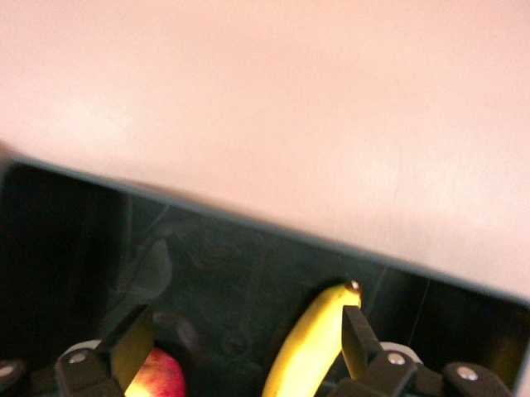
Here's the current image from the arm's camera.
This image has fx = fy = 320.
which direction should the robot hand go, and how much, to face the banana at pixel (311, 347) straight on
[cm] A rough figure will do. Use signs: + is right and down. (4, 6)
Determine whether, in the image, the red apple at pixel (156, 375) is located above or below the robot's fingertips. below
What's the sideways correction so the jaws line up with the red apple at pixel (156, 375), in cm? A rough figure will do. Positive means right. -7
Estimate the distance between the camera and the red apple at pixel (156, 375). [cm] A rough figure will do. 23
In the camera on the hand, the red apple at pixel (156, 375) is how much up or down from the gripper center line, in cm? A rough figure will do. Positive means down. 7
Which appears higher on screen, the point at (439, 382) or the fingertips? the fingertips
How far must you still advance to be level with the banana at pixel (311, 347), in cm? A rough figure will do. 8
